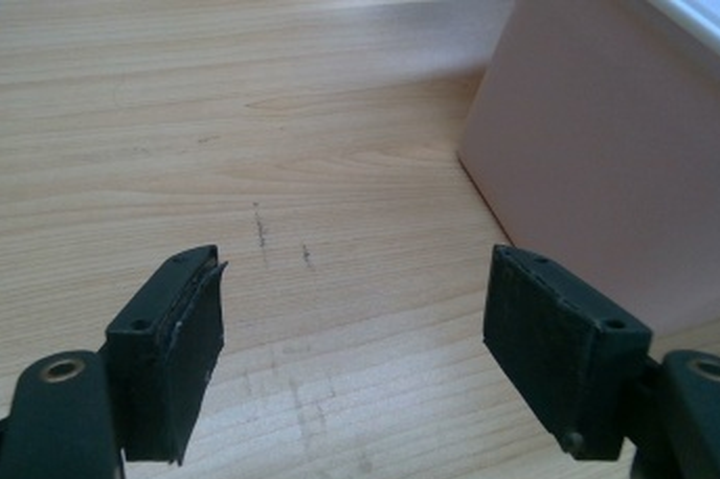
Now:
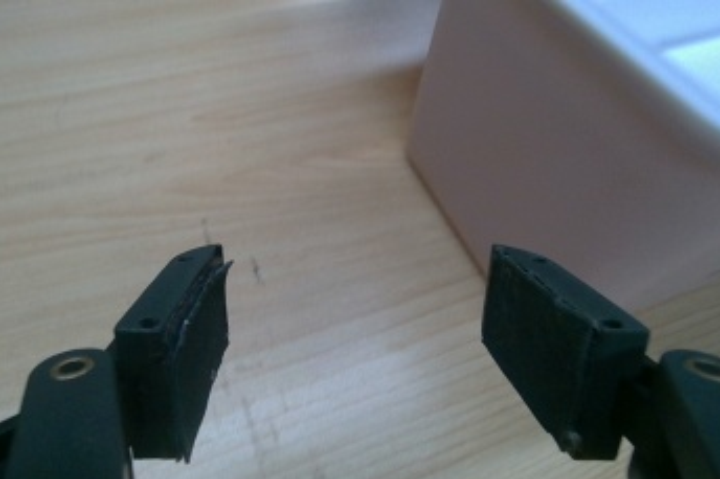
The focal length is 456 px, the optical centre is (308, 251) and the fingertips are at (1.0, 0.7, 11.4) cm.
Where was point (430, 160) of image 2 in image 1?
[481, 162]
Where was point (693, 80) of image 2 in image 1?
out of view
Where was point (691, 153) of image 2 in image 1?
out of view
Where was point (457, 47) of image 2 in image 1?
[527, 46]
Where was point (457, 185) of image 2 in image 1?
[511, 186]
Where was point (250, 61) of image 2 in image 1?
[304, 55]
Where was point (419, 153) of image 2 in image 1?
[470, 155]
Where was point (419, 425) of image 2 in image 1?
[467, 421]
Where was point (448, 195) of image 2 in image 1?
[501, 197]
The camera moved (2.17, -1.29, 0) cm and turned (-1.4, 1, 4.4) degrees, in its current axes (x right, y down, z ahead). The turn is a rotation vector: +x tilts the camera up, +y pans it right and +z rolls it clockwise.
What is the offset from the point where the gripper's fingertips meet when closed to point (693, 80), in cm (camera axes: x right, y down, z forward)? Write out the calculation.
Match in image 1: out of view, so can't triangulate
Depth ≈ 12.3 cm
Right of the camera = (x - centre x) * depth / focal length = (693 - 308) * 12.3 / 456 = 10.4 cm
Down from the camera = (y - centre y) * depth / focal length = (80 - 251) * 12.3 / 456 = -4.6 cm
From the fingertips = (right, down, depth) - fingertips = (10.4, -4.6, 12.3) - (1.0, 0.7, 11.4) = (9.4, -5.3, 0.9) cm
Between the fingers? no
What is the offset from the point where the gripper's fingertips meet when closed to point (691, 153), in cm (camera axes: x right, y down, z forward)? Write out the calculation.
Match in image 1: out of view, so can't triangulate
Depth ≈ 12.3 cm
Right of the camera ≈ 10.5 cm
Down from the camera ≈ -2.7 cm
From the fingertips = (right, down, depth) - fingertips = (10.5, -2.7, 12.3) - (1.0, 0.7, 11.4) = (9.5, -3.4, 0.9) cm
Between the fingers? no
